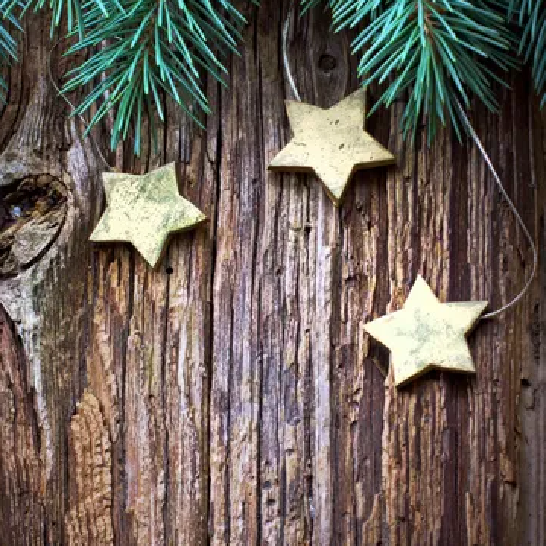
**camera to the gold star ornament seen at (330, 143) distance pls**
roughly 55.6 centimetres

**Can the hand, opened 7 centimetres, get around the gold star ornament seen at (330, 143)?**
yes

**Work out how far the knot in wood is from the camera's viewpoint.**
roughly 57.5 centimetres

